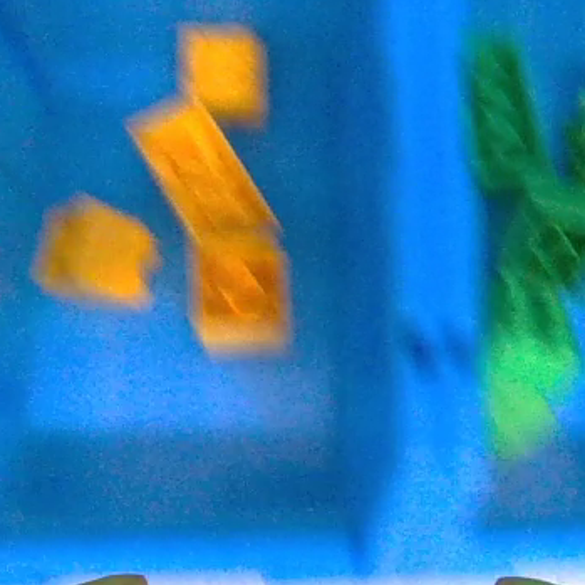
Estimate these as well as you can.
Prompt: Is the measured width of the yellow lego at (222, 56) above 50 millimeters? Format: JSON
Response: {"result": false}

Prompt: what move in the camera's directions, left/right, up/down and forward/back, gets the yellow lego at (222, 56) to where the yellow brick at (207, 185) is? Give it in mm. Count right and down and forward as positive. Format: JSON
Response: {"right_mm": -4, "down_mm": 58, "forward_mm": -11}

